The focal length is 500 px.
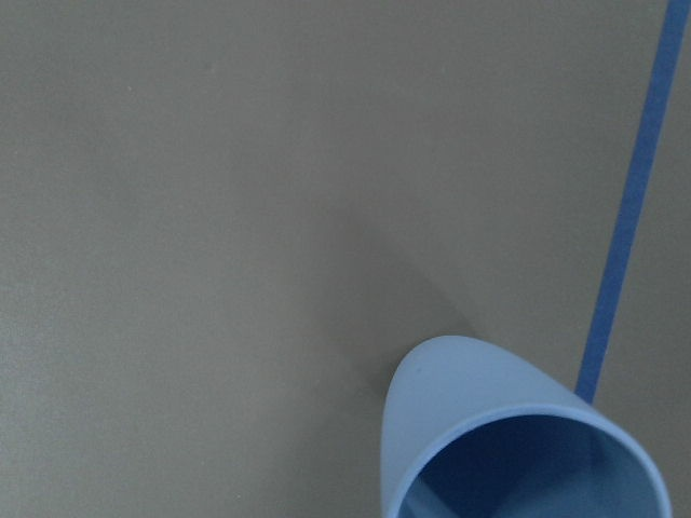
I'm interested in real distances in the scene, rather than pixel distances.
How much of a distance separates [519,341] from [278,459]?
0.127m

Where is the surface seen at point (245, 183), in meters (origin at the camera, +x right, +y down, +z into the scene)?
(-0.044, -0.034, 0.220)

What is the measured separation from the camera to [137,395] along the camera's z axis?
235 mm

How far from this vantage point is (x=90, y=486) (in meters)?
0.242

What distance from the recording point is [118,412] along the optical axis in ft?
0.774

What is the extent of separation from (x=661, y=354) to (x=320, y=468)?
17.0cm

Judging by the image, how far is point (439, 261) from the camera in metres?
0.227

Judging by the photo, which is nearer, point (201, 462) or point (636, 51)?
point (636, 51)

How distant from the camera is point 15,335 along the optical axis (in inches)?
9.04

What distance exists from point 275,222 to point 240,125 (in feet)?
0.145

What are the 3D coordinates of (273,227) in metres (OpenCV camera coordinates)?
(-0.032, -0.015, 0.223)

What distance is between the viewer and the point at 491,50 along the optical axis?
0.698 feet

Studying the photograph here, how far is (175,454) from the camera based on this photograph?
24.0cm

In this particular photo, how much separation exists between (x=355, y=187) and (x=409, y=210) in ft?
0.086

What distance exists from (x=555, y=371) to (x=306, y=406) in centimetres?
11.8

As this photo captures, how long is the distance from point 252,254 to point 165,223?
0.132ft

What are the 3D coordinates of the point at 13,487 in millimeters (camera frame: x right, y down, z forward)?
(-161, 109, 241)

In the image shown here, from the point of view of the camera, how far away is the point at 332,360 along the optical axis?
23.3cm

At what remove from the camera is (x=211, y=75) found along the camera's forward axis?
21.4cm

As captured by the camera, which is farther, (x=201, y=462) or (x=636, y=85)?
(x=201, y=462)
